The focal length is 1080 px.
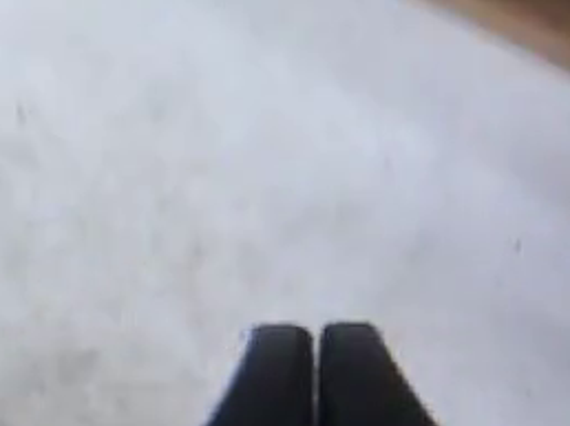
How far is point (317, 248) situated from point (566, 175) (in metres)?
0.051

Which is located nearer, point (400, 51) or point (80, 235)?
point (400, 51)

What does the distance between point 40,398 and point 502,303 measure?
0.326 feet

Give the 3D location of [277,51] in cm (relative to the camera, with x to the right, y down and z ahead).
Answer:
(-0.2, -3.2, 21.2)

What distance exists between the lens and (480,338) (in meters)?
0.211

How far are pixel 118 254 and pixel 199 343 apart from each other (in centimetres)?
2.5

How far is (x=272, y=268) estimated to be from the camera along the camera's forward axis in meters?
0.219

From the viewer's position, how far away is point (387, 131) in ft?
0.685

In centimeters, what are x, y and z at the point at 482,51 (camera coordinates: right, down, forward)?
(3.7, -3.0, 20.2)

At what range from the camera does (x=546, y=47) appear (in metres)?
0.162

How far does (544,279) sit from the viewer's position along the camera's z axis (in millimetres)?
206

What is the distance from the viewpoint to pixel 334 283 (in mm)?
216

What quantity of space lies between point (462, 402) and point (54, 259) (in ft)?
0.291

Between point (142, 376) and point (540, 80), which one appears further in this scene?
point (142, 376)

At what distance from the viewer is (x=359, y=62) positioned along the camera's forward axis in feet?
0.682

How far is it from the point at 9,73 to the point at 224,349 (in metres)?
0.073

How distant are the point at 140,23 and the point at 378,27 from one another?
4.9 cm

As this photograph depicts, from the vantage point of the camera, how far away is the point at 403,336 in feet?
0.705

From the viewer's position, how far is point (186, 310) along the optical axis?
0.225 meters

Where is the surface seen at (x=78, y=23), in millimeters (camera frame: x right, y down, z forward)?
(-42, -39, 221)
